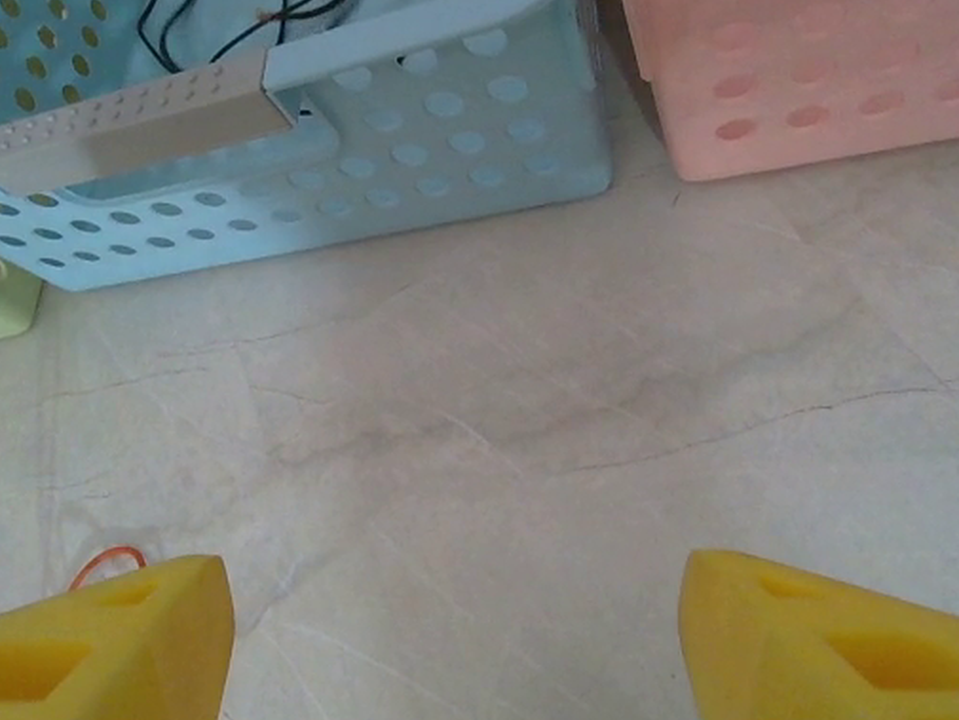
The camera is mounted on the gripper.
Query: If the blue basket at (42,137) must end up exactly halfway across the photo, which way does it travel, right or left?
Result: Right
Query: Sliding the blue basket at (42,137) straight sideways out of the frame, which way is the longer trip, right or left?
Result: Right
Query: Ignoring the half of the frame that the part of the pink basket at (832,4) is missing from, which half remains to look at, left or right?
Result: Right
